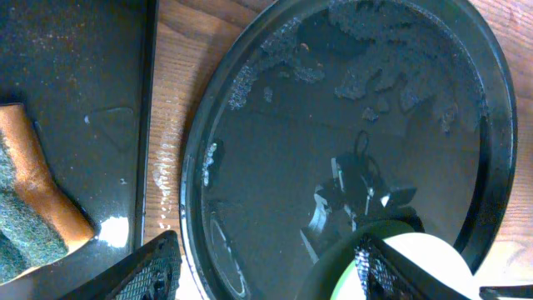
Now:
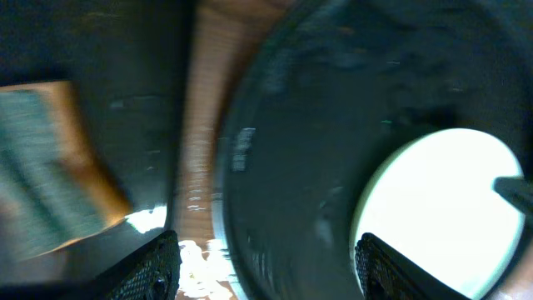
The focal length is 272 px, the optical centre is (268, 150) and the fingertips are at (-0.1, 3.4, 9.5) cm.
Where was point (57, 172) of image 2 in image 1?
[10, 200]
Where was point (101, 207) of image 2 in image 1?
[61, 233]
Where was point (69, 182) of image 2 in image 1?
[24, 209]
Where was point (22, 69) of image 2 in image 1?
out of view
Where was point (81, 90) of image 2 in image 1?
[32, 114]
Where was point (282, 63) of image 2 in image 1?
[243, 79]
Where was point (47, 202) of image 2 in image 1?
[1, 231]
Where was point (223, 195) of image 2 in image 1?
[190, 211]
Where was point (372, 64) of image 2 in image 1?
[333, 78]
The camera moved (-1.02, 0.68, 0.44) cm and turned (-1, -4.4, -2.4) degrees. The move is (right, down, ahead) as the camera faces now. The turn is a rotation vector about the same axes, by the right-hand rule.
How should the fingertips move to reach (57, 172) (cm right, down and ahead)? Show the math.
In image 1: (10, 200)
Lens distortion: small
With the camera's turn undone = (10, 200) rotated by (1, 4.4, 2.4) degrees = (46, 182)
Parallax in x = 46 − 57 = -11 px
Pixels from centre = 46 − 268 = -222 px
Depth = (focal length × move right − pixels from centre × move ahead) ÷ parallax = (272 × (-1.02) − (-222) × 0.44) ÷ (-11) = (-277.44 − (-97.68)) ÷ (-11) = -179.76 ÷ (-11) = 16.3 cm
Right of the camera ≈ -12.9 cm
Down from the camera ≈ 1.3 cm
From the fingertips = (right, down, depth) − fingertips = (-12.9, 1.3, 16.3) − (-0.1, 3.4, 9.5) = (-12.8, -2.1, 6.8) cm
Between the fingers? no
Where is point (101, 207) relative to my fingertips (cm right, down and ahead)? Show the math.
In image 1: (61, 233)
Lens distortion: small
With the camera's turn undone = (61, 233) rotated by (1, 4.4, 2.4) degrees = (90, 216)
Parallax in x = 90 − 101 = -11 px
Pixels from centre = 90 − 268 = -178 px
Depth = (focal length × move right − pixels from centre × move ahead) ÷ parallax = (272 × (-1.02) − (-178) × 0.44) ÷ (-11) = (-277.44 − (-78.32)) ÷ (-11) = -199.12 ÷ (-11) = 18.1 cm
Right of the camera ≈ -11.3 cm
Down from the camera ≈ 3.9 cm
From the fingertips = (right, down, depth) − fingertips = (-11.3, 3.9, 18.1) − (-0.1, 3.4, 9.5) = (-11.2, 0.5, 8.6) cm
Between the fingers? no
